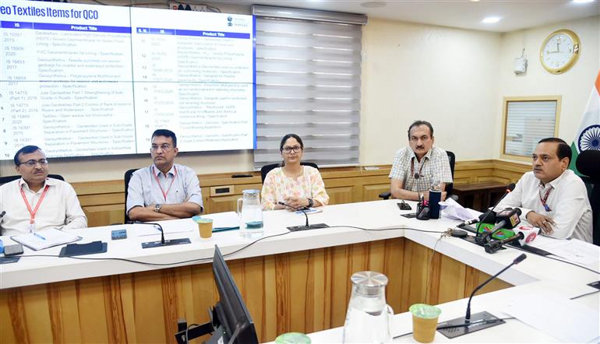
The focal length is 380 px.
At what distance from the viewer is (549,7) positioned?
3.43 meters

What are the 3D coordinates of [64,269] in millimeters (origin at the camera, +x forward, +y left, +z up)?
(1487, 919, -381)

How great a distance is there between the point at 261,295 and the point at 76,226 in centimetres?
129

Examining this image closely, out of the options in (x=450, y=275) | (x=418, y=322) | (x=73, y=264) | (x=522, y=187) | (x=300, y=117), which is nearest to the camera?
(x=418, y=322)

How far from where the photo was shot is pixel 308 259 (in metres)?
1.91

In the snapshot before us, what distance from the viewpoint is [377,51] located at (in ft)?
13.3

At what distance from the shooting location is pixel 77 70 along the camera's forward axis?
9.81ft

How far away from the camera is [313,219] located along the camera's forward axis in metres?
2.17

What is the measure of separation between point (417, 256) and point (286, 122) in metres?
2.09

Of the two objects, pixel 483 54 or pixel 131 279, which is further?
pixel 483 54

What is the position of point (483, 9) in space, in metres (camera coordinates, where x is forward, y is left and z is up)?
(3.58, -1.72, 1.53)

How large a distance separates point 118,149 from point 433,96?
3.39m

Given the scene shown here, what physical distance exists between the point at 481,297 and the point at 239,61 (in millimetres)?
2858

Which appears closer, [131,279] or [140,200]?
[131,279]

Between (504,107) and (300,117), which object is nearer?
(300,117)

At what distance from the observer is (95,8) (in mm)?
2973

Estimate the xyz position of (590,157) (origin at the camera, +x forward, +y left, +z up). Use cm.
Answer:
(222, -169, 8)

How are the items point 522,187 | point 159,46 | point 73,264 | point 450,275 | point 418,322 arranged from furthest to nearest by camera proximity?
point 159,46, point 522,187, point 450,275, point 73,264, point 418,322

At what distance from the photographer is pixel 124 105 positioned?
3158 millimetres

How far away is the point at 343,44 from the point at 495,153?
256 cm

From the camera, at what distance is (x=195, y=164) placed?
3.53 metres

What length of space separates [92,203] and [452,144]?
3.92 m

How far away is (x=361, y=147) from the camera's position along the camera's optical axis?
4160 mm
